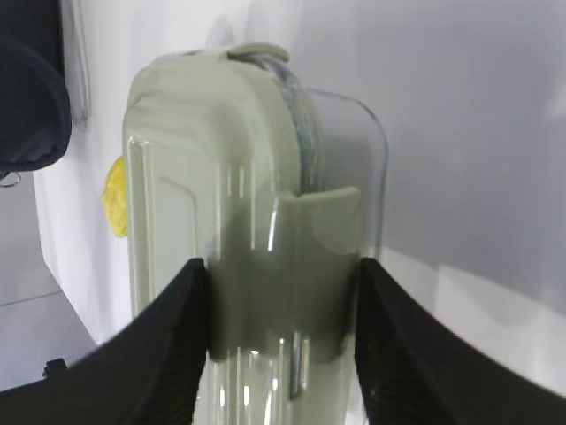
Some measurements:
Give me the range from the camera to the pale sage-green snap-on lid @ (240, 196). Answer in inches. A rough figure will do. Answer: About 4 inches.
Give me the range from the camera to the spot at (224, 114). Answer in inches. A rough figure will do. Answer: About 4 inches.
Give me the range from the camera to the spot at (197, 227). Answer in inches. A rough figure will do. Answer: About 4 inches.
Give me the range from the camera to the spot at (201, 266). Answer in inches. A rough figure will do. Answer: About 4 inches.
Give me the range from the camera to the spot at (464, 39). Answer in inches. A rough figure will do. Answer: About 5 inches.
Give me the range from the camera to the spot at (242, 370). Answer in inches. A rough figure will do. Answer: About 4 inches.
